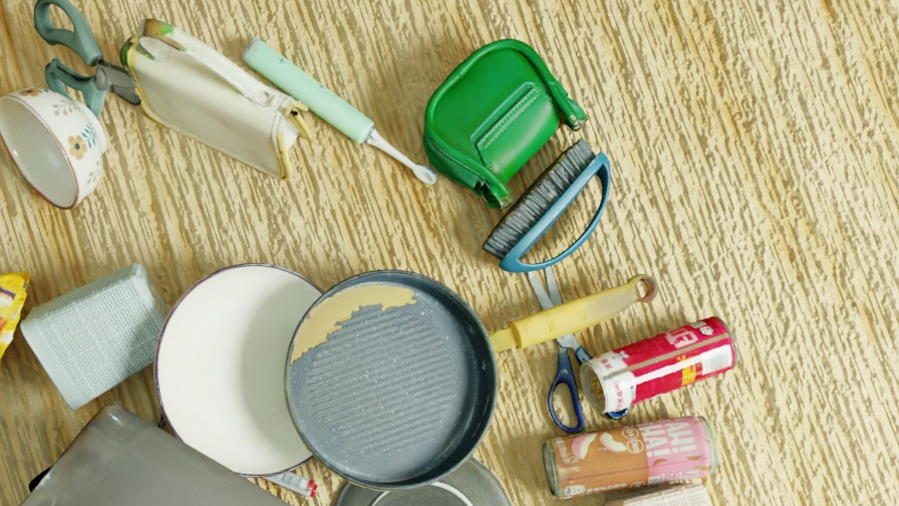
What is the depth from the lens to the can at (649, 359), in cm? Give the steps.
Opposite edges: (584, 394), (731, 336)
Actual size parallel to the image plane ≈ 14.4 cm
Size in the image = sqrt((731 - 584)^2 + (394 - 336)^2) = 158 px
Focal length ≈ 920 px
Distance from the camera = focal length * actual size / size in the image = 920 * 14.4 / 158 = 83.8 cm
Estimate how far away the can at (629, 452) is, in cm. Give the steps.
Opposite edges: (544, 469), (714, 444)
Actual size parallel to the image plane ≈ 15.7 cm
Size in the image = sqrt((714 - 544)^2 + (469 - 444)^2) = 172 px
Distance from the camera = focal length * actual size / size in the image = 920 * 15.7 / 172 = 84.0 cm
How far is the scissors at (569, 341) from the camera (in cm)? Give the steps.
Opposite edges: (530, 272), (608, 419)
Actual size parallel to the image plane ≈ 15.8 cm
Size in the image = sqrt((608 - 530)^2 + (419 - 272)^2) = 166 px
Distance from the camera = focal length * actual size / size in the image = 920 * 15.8 / 166 = 87.6 cm
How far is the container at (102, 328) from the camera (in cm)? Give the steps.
Opposite edges: (42, 367), (161, 297)
Actual size parallel to the image plane ≈ 12.6 cm
Size in the image = sqrt((161 - 42)^2 + (367 - 297)^2) = 138 px
Distance from the camera = focal length * actual size / size in the image = 920 * 12.6 / 138 = 84.0 cm
